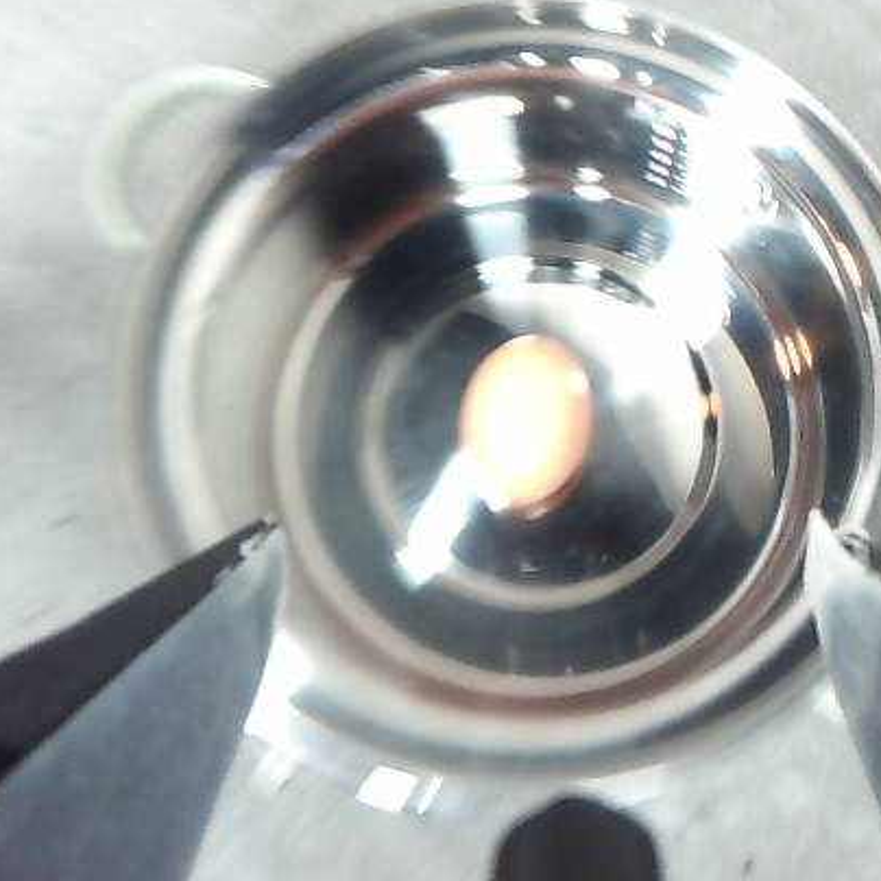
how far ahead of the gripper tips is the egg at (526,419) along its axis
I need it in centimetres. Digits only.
20.9

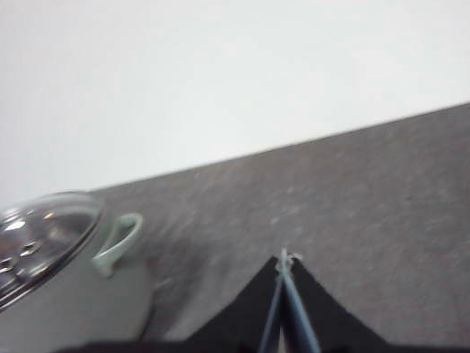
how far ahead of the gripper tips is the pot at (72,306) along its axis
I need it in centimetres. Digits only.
17.0

